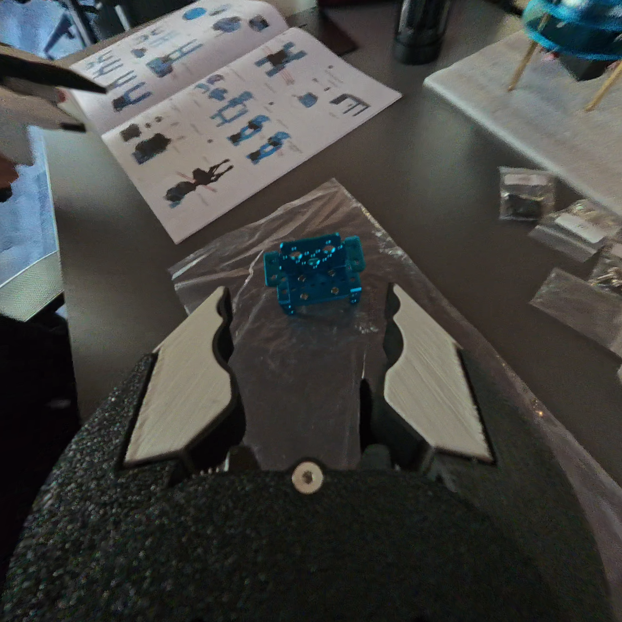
Input: Can you tell if the surface at (x=253, y=268) is closer to the camera than the surface at (x=224, y=34)? Write 1 for yes and 0 for no.
Output: 1
Input: What is the distance between the surface at (x=338, y=94) and the blue metal bracket assembly at (x=314, y=274), measured point to point in centimeters? Use a full sentence.
Output: As the crow flies, the surface at (x=338, y=94) to the blue metal bracket assembly at (x=314, y=274) is 25.2 cm.
Input: nearer the camera? the surface at (x=455, y=215) or the blue metal bracket assembly at (x=314, y=274)
Use a full sentence.
Output: Out of the surface at (x=455, y=215) and the blue metal bracket assembly at (x=314, y=274), closest to the camera is the blue metal bracket assembly at (x=314, y=274).
Input: Estimate, in the real 3D scene, the distance from the surface at (x=253, y=268) to the surface at (x=455, y=215). I need it in centimeters. Use a full sentence.
Output: The segment joining the surface at (x=253, y=268) and the surface at (x=455, y=215) has a length of 17.7 cm.
